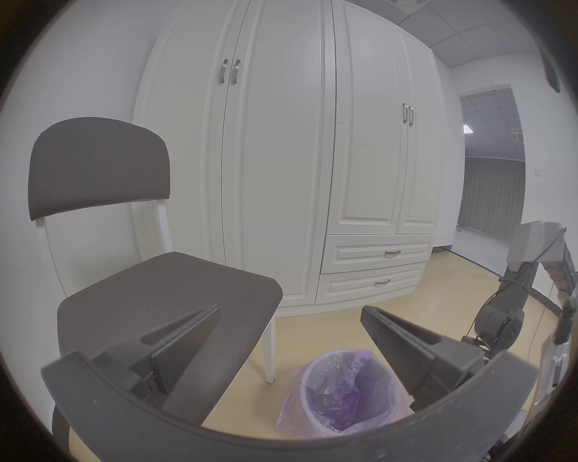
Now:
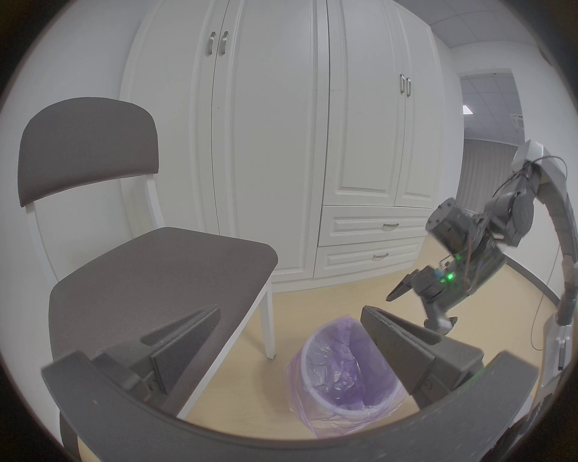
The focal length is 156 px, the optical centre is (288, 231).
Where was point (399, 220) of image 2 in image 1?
[401, 247]
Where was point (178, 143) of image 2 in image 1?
[189, 169]
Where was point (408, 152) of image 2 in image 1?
[410, 181]
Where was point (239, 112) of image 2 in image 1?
[249, 143]
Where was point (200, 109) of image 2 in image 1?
[212, 138]
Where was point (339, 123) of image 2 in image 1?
[344, 155]
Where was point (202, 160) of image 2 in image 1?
[212, 188]
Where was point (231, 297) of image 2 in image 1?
[240, 333]
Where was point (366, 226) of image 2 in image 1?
[368, 254]
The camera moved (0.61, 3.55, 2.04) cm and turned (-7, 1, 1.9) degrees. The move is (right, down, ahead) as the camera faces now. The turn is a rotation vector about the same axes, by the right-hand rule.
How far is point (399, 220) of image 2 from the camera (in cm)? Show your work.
In image 1: (401, 247)
Lens distortion: too large to triangulate
Depth by eye ≈ 71.5 cm
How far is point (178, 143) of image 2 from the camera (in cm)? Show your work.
In image 1: (189, 169)
Lens distortion: too large to triangulate
Depth by eye ≈ 41.2 cm
